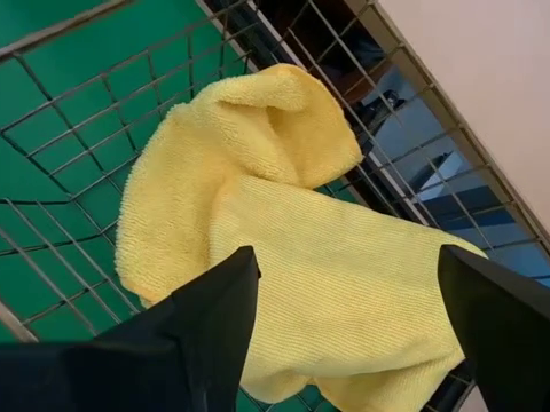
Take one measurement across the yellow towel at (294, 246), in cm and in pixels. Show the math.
Real size ≈ 23.9 cm
Edge pixels: (158, 129), (443, 373)
Size in pixels = √((443 − 158)² + (373 − 129)²) = 375 px
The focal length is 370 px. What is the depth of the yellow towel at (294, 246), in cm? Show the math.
Depth = focal length × real size ÷ size in pixels = 370 × 23.9 ÷ 375 = 23.6 cm
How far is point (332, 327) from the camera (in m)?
0.23
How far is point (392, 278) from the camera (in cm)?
24.2
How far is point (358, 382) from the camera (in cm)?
25.0
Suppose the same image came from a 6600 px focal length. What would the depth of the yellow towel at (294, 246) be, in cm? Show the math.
Depth = focal length × real size ÷ size in pixels = 6600 × 23.9 ÷ 375 = 420.6 cm
